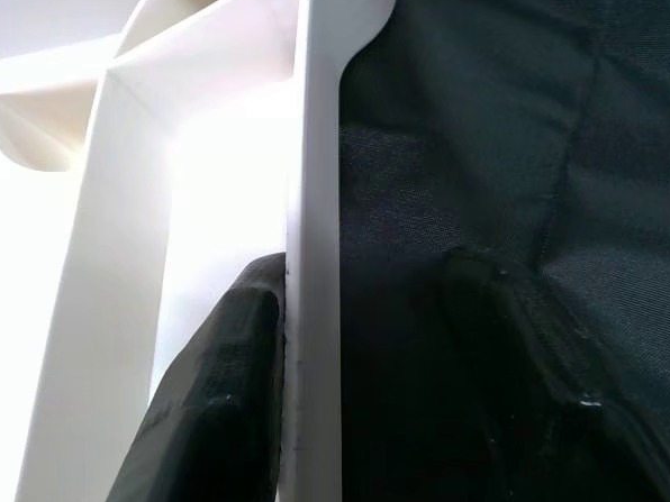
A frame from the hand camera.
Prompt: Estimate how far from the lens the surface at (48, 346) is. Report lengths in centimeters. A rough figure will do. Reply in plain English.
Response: Around 10 cm.

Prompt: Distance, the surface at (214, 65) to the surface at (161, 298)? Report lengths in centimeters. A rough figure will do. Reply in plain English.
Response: 7 cm or so.

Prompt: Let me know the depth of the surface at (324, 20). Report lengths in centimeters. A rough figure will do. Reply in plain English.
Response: About 10 cm.

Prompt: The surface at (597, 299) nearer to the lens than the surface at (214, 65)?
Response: Yes

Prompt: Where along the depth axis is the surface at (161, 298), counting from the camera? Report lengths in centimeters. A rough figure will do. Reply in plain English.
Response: Estimated at 13 cm.

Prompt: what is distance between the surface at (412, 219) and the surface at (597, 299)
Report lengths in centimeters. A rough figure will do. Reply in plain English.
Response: About 4 cm, straight-line.

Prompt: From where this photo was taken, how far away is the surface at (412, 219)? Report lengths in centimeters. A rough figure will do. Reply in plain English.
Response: I'd estimate 11 cm.

